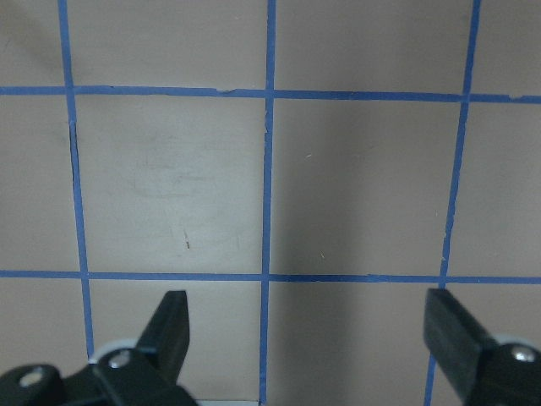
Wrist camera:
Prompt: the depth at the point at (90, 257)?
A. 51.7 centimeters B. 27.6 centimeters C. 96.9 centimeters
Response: A

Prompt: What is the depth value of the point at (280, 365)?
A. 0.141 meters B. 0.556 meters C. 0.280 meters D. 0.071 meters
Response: B

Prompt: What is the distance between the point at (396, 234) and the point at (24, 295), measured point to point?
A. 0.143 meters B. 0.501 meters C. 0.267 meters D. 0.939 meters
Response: B

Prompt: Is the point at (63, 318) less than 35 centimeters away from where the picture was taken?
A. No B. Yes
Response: A

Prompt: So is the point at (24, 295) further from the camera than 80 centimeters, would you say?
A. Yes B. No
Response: B

